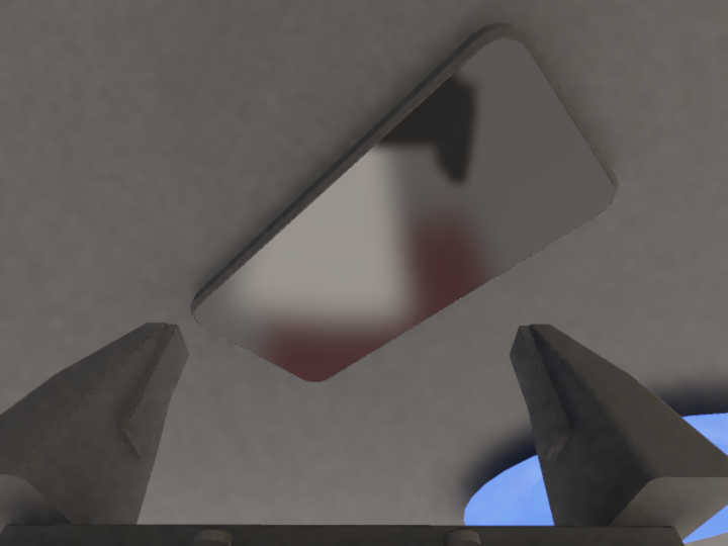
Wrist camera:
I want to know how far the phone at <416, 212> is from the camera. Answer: ~129 millimeters.
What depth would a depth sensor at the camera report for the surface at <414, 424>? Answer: ~231 millimeters.
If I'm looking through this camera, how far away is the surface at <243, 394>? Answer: ~209 millimeters.
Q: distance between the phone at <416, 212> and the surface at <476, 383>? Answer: ~114 millimeters.
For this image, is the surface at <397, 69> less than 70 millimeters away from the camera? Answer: No.
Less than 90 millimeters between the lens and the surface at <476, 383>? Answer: No.
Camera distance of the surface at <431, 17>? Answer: ~102 millimeters.
